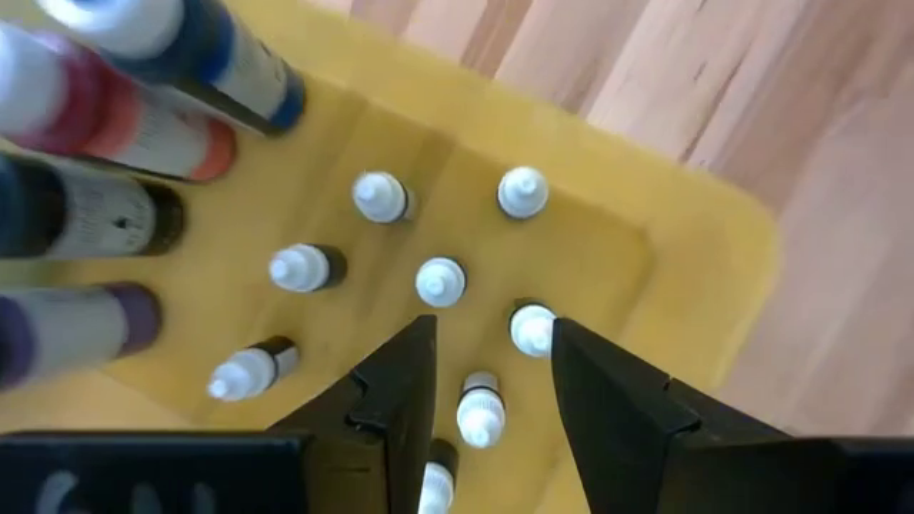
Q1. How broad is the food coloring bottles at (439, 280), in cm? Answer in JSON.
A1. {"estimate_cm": 1.9}

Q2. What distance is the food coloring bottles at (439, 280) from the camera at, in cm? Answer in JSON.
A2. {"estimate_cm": 15.8}

